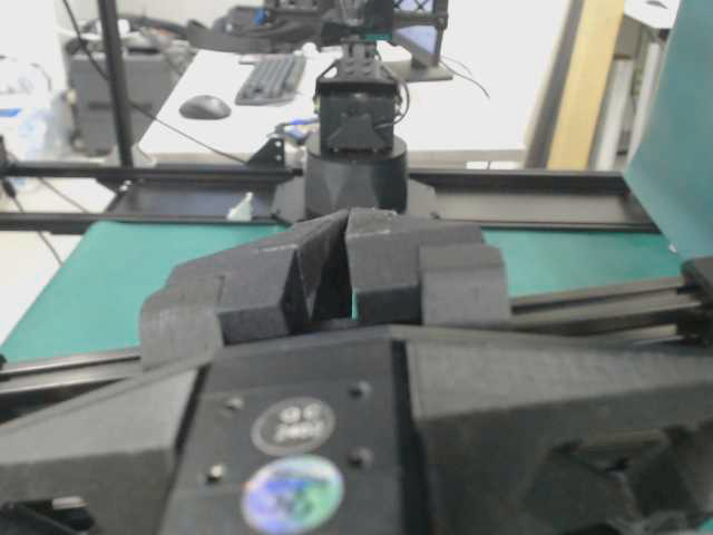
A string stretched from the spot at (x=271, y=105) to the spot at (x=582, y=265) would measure 637 mm.
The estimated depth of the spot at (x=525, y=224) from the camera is 805 mm.
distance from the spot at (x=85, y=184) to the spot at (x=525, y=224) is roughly 561 mm
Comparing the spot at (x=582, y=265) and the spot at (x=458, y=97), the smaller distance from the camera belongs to the spot at (x=582, y=265).
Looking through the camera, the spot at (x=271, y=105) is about 1181 mm away.
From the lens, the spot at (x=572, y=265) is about 733 mm away.
